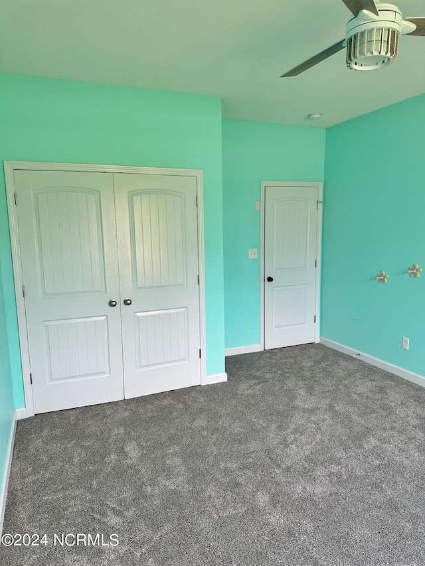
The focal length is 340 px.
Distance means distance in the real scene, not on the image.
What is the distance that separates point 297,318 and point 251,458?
2.45 meters

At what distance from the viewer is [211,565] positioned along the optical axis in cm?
154

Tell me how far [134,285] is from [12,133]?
1483 millimetres

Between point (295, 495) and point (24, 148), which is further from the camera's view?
point (24, 148)

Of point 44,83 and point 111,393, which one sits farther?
point 111,393

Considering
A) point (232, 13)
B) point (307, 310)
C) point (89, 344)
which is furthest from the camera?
point (307, 310)

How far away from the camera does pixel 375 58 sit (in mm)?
1552

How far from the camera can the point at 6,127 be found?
100 inches

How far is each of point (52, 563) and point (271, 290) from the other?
3290mm

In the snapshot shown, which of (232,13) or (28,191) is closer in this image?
(232,13)

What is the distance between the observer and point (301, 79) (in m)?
2.70

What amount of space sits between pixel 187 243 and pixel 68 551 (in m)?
2.29

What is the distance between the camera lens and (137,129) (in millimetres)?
2873

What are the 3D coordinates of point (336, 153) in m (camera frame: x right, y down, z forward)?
(1.51, -1.58, 4.14)

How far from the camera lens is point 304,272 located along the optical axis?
4.40 m

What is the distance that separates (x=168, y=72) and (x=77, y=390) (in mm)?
2688

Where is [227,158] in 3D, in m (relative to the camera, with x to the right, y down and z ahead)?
(0.17, -1.42, 3.87)

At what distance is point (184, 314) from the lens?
127 inches

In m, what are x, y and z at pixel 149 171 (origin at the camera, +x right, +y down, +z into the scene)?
(-0.55, -0.96, 2.93)

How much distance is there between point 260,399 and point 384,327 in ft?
5.37

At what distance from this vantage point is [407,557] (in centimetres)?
156

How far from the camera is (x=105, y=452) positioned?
2369mm

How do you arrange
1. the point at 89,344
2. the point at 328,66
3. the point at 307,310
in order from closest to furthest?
the point at 328,66 → the point at 89,344 → the point at 307,310
